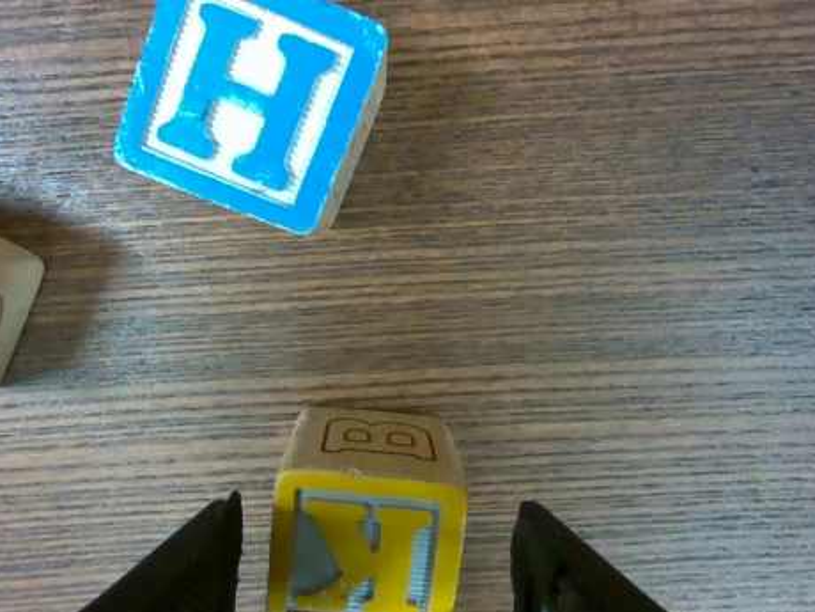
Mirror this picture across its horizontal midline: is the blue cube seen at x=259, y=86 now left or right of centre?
Left
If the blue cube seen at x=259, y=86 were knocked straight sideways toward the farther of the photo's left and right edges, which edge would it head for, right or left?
Right
